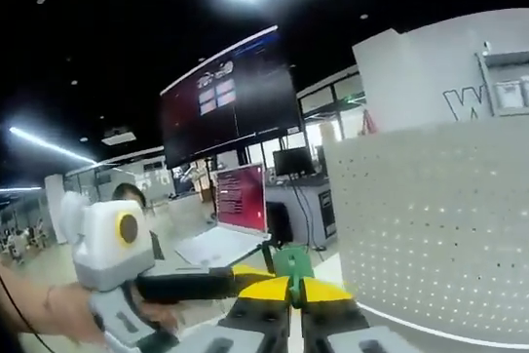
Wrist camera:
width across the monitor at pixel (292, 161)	36.1 centimeters.
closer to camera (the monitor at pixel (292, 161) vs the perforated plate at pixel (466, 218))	The perforated plate.
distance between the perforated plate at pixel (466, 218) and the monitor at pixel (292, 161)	286.0 centimeters.
